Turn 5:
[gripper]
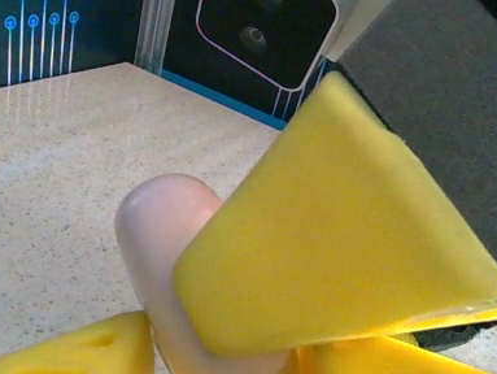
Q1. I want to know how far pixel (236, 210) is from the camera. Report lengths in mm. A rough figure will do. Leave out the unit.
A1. 70

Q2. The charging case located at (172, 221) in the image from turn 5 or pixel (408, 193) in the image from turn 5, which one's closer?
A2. pixel (408, 193) in the image from turn 5

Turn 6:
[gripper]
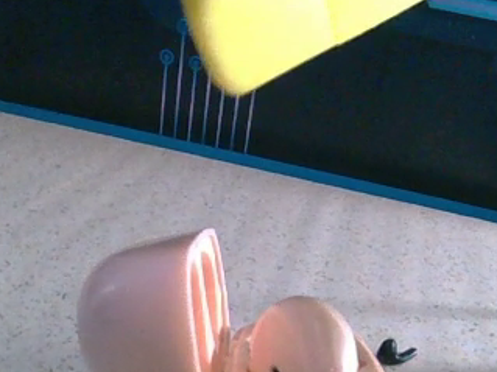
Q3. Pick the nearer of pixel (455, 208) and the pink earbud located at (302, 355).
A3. pink earbud located at (302, 355)

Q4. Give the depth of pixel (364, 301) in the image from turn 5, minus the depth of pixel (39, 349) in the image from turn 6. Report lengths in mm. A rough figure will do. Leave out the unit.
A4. -307

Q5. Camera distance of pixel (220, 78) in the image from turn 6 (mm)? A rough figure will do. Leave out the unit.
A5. 72

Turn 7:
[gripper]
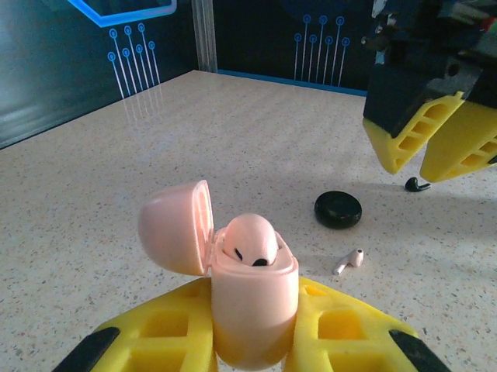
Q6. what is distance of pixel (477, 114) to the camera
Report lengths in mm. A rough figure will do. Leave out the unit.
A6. 183

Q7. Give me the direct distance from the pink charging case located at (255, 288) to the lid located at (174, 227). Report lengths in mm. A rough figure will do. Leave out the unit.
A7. 20

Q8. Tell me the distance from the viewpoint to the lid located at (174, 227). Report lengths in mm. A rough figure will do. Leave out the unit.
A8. 62

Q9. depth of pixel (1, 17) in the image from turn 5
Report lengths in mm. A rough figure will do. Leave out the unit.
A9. 613

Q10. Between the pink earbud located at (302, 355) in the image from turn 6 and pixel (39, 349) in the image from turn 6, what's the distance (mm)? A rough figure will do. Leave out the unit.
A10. 341

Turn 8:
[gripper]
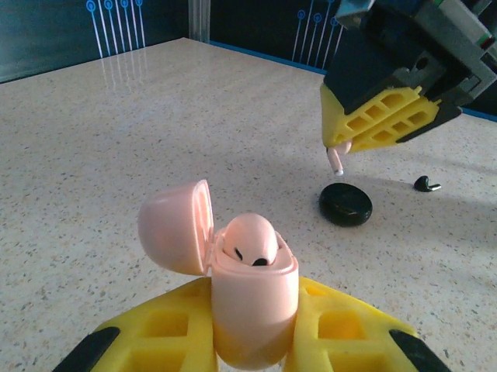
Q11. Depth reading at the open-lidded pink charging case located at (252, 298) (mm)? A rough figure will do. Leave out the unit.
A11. 61

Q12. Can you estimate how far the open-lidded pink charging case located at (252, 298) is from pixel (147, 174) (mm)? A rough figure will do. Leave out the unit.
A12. 272

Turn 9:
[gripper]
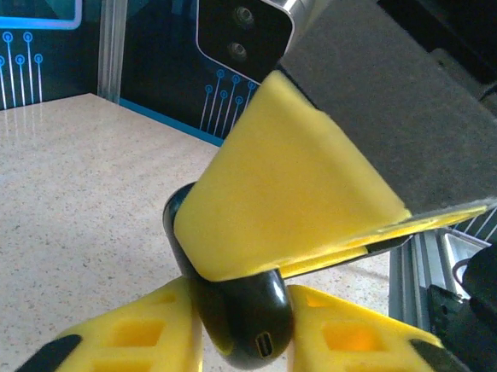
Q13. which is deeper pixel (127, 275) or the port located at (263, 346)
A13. pixel (127, 275)

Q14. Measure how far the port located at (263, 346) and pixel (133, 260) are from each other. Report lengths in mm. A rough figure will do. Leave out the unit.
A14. 337

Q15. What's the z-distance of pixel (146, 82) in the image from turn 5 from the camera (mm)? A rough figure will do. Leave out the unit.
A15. 800

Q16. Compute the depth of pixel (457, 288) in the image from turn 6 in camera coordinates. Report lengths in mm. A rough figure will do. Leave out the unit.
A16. 499

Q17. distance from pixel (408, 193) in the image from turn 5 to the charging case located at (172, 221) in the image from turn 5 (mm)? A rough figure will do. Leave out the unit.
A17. 39

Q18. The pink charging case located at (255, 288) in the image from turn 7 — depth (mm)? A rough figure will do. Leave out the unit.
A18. 60

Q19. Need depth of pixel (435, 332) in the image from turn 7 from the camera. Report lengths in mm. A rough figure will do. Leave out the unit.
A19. 225

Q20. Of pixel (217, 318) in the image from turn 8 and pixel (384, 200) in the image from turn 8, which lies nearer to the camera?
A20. pixel (217, 318) in the image from turn 8

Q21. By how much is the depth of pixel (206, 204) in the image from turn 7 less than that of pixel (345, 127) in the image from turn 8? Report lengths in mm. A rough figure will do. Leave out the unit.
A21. 101

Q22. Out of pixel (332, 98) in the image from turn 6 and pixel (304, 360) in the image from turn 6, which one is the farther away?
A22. pixel (332, 98) in the image from turn 6

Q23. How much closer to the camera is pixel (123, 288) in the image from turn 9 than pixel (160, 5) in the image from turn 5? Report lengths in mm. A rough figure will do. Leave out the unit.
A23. 495

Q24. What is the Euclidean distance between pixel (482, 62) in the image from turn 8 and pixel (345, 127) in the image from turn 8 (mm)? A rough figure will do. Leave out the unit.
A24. 70

